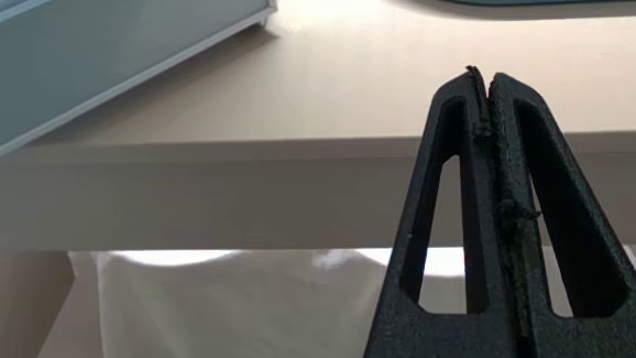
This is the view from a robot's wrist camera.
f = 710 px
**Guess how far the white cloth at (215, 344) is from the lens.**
73.2 cm

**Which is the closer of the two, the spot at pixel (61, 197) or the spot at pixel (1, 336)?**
the spot at pixel (61, 197)

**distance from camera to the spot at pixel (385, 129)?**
37.8 cm

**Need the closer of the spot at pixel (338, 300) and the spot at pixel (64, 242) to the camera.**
the spot at pixel (64, 242)

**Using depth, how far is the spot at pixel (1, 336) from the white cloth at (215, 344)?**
29.1 cm

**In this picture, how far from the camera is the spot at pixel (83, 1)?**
36.9 cm

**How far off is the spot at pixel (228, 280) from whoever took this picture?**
68.0 cm

